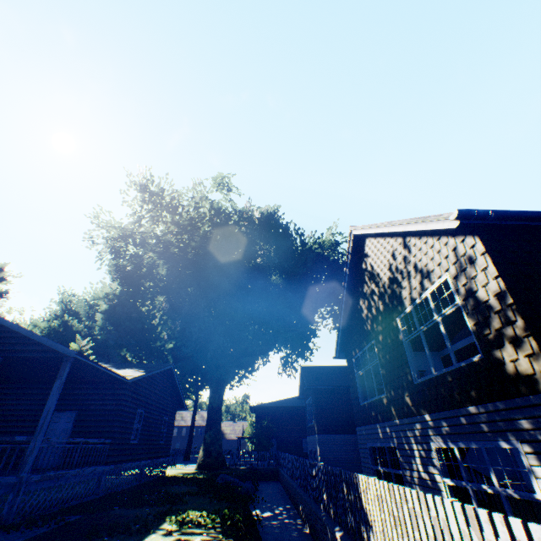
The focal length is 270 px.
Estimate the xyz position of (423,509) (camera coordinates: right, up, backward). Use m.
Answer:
(1.95, -3.04, -3.44)

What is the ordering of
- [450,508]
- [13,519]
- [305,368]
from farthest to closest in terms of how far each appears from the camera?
1. [305,368]
2. [13,519]
3. [450,508]

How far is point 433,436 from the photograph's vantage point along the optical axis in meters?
7.07

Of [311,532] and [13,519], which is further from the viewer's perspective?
[311,532]

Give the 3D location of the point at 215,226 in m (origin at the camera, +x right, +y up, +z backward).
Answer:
(-5.80, 4.63, -28.78)

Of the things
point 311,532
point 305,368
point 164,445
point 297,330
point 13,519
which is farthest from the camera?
point 297,330

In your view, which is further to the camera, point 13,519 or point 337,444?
point 337,444

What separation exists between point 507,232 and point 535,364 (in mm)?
2826

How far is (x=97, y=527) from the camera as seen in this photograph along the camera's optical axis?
728cm

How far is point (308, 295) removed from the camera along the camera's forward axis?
101 feet

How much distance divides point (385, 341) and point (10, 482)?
1233 centimetres

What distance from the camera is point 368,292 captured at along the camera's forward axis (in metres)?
11.4

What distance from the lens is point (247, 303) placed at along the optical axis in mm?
28844

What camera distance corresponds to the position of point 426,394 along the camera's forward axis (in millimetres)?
7391

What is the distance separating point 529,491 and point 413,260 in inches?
936

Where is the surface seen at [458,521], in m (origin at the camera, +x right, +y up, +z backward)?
(1.98, -2.64, -2.85)

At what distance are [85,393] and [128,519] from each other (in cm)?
751

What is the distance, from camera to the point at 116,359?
54312 millimetres

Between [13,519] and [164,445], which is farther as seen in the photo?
[164,445]

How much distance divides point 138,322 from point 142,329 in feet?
2.34

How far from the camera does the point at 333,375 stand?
2434cm

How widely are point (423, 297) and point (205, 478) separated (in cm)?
1740

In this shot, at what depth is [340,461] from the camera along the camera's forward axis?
20016mm
